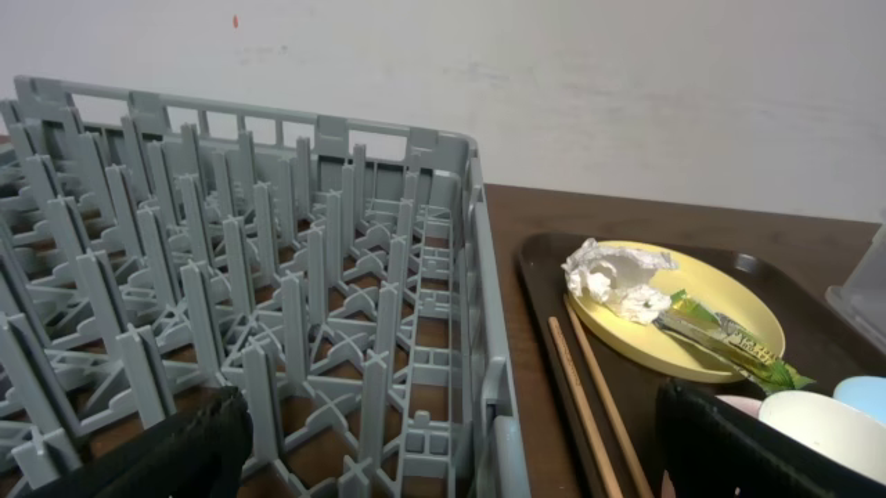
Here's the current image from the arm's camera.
fingers to the dish rack @ column 244, row 262 forward along the gripper's axis: 20.5 centimeters
fingers to the light blue bowl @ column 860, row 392 forward along the gripper's axis: 14.2 centimeters
the light blue bowl offset left or right of the gripper: right 26.0 centimeters
